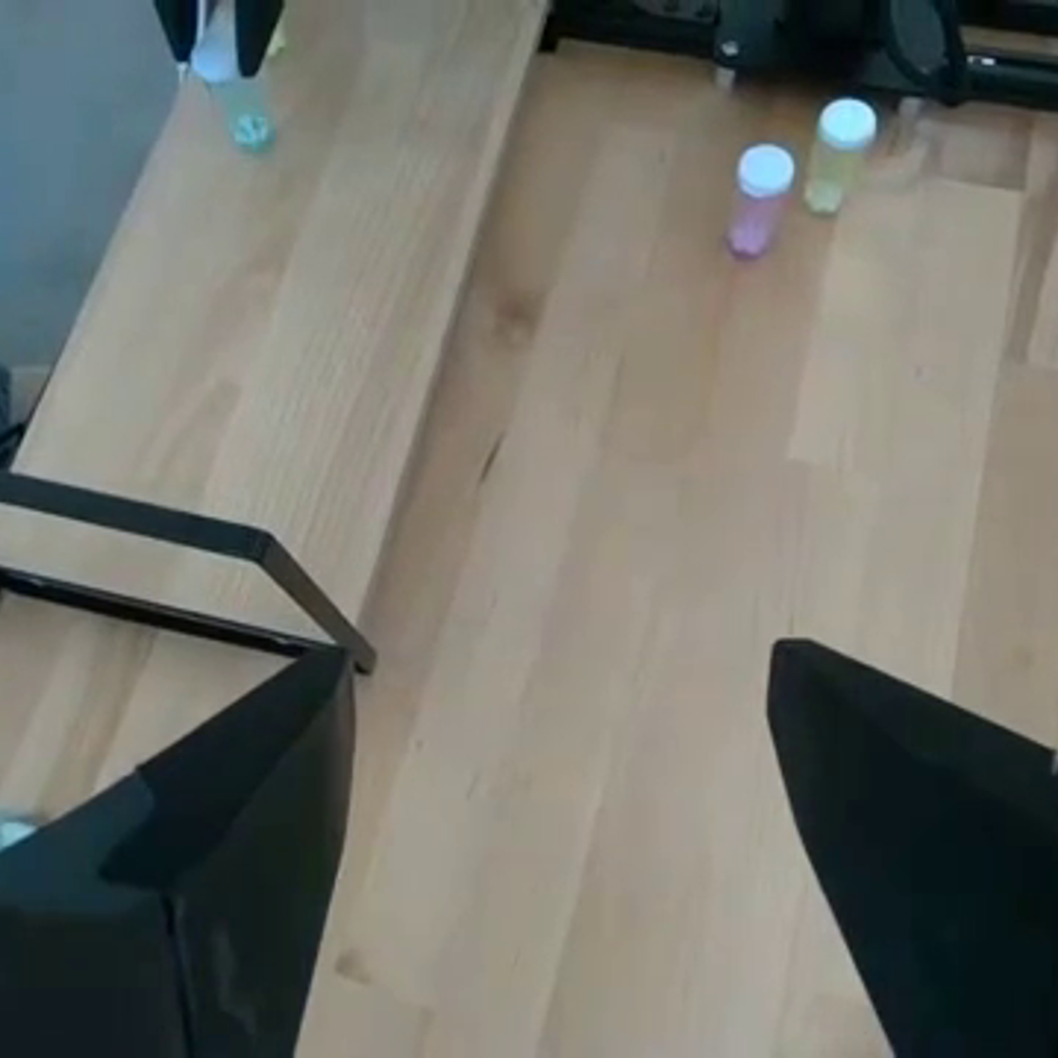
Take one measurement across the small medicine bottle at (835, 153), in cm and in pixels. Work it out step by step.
Physical size ≈ 6.1 cm
Edges: (813, 208), (858, 100)
Size in the image = √((858 − 813)² + (208 − 100)²) = 117 px
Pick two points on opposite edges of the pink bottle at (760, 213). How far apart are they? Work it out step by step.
Physical size ≈ 6.1 cm
Edges: (755, 256), (770, 145)
Size in the image = √((770 − 755)² + (256 − 145)²) = 112 px
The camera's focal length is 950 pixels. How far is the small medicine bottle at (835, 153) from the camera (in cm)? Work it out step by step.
Distance = focal length × physical size ÷ size in the image = 950 × 6.1 ÷ 117 = 49.5 cm
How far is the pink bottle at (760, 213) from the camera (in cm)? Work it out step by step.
Distance = focal length × physical size ÷ size in the image = 950 × 6.1 ÷ 112 = 51.7 cm
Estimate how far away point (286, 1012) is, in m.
0.077
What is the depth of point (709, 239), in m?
0.533
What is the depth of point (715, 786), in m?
0.432
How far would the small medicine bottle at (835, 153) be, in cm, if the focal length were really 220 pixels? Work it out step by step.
Distance = focal length × physical size ÷ size in the image = 220 × 6.1 ÷ 117 = 11.5 cm
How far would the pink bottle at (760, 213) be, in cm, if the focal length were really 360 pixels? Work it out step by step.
Distance = focal length × physical size ÷ size in the image = 360 × 6.1 ÷ 112 = 19.6 cm
